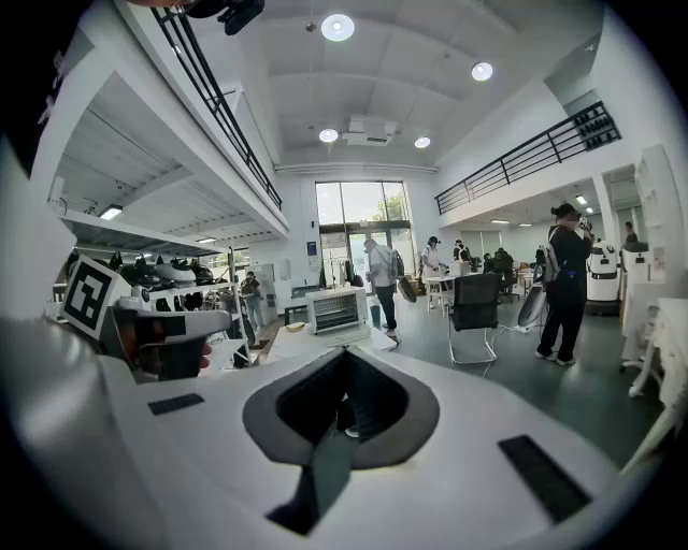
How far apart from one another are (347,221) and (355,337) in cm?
515.1

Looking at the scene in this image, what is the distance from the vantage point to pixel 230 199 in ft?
6.673

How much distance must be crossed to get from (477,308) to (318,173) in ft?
19.977

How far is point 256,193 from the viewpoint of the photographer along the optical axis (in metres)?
2.586

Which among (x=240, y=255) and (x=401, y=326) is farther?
(x=240, y=255)

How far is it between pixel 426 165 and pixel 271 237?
6.447 meters

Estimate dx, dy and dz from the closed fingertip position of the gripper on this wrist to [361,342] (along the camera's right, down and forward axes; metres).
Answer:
(0.091, 0.382, 0.822)

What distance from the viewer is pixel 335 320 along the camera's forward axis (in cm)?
124.8

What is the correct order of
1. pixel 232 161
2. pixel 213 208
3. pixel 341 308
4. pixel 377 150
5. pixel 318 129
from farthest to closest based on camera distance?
pixel 377 150
pixel 318 129
pixel 213 208
pixel 232 161
pixel 341 308

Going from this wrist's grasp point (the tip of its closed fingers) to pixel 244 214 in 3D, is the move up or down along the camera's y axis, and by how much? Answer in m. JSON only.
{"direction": "up", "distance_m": 1.329}

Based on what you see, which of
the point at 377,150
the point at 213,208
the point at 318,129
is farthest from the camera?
the point at 377,150

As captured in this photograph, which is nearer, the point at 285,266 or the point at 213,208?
the point at 213,208

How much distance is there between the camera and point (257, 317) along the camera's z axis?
4.131 meters

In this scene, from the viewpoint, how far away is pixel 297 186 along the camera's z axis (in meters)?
5.253

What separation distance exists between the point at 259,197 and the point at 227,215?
1178 millimetres

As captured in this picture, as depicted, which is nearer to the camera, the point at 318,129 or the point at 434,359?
the point at 434,359

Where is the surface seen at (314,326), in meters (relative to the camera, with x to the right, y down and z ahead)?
(-0.238, 0.402, 1.116)

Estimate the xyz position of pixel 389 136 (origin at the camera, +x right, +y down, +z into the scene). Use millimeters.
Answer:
(1341, -4261, 4292)

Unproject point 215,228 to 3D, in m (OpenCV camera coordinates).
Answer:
(-3.195, -1.004, 3.248)

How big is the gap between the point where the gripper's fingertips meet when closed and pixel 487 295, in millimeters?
1976

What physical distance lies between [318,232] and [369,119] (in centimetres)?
383.9

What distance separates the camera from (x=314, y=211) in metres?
5.376

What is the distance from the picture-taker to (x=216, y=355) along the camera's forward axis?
5.085 feet

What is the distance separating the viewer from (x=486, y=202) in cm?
372.3

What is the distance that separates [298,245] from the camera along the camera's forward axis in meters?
5.251

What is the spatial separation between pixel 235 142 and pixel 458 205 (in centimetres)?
640.6

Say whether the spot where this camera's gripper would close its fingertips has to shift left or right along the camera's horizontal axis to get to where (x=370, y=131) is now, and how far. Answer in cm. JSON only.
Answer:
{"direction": "right", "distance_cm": 67.1}
